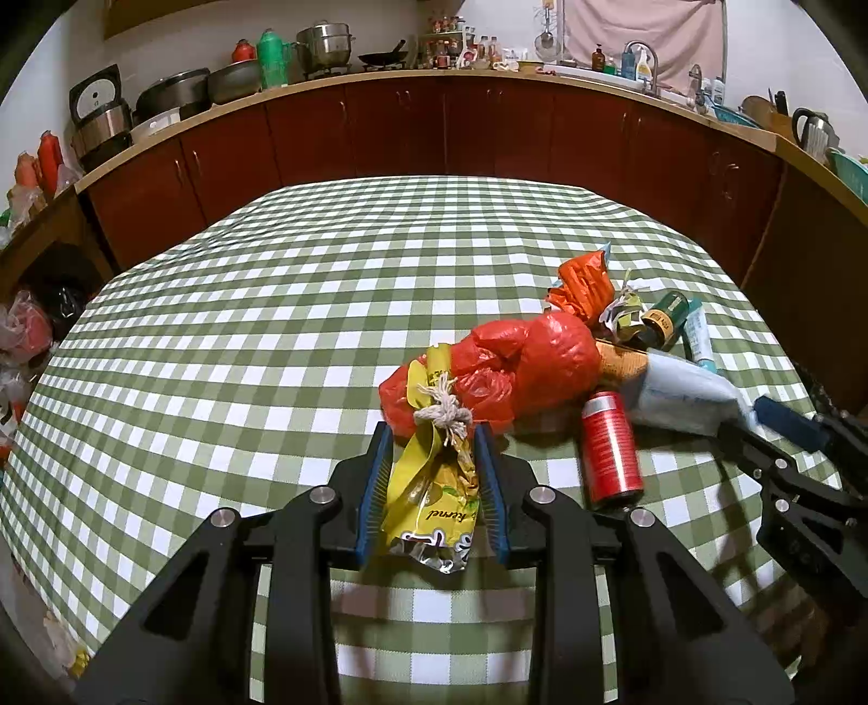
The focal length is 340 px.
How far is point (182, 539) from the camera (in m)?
0.110
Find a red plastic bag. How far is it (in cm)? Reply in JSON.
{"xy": [559, 365], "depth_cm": 13.4}
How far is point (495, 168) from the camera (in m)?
1.694
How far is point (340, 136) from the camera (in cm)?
117.3
